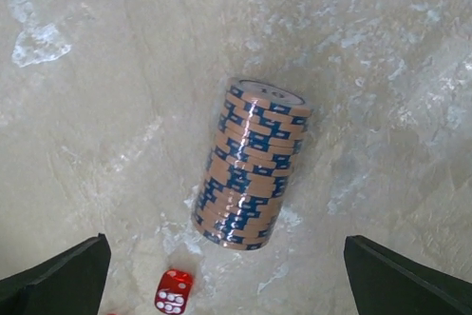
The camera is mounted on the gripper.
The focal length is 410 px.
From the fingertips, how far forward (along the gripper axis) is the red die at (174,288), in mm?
29
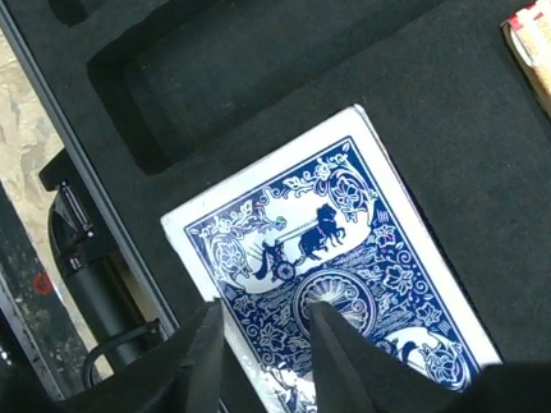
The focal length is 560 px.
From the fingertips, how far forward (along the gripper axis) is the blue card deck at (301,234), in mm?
17
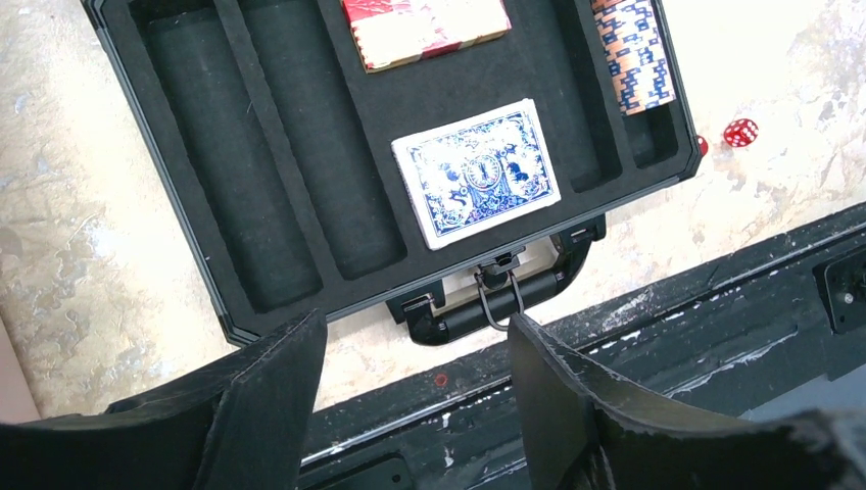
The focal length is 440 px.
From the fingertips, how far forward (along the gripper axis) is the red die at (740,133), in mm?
237
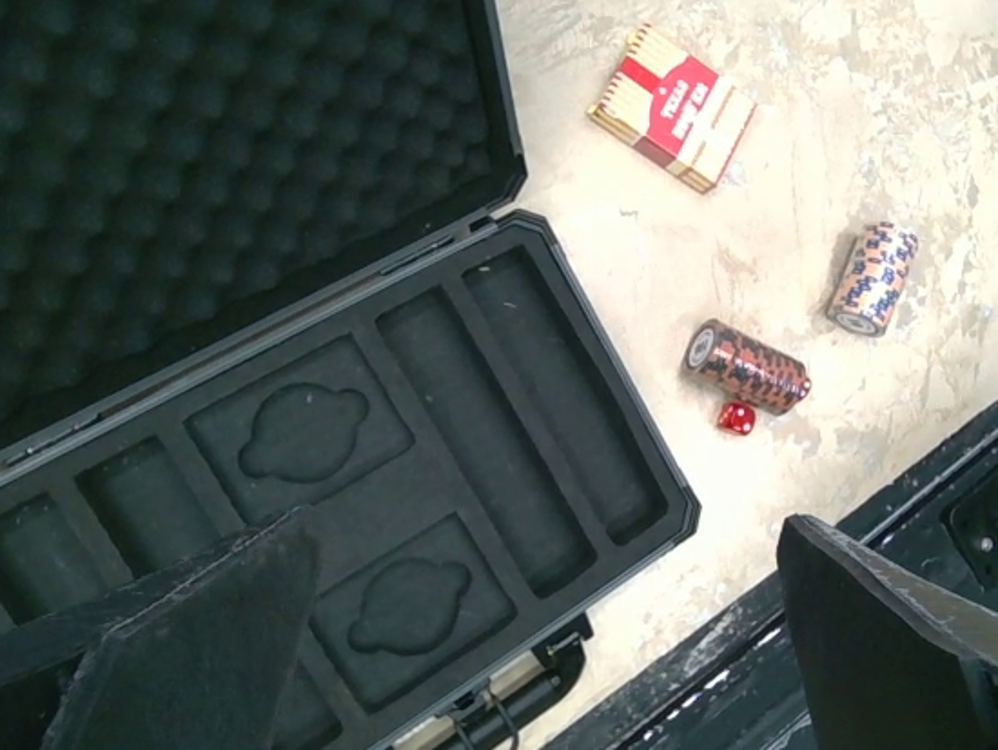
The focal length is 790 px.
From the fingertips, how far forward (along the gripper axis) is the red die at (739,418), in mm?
249
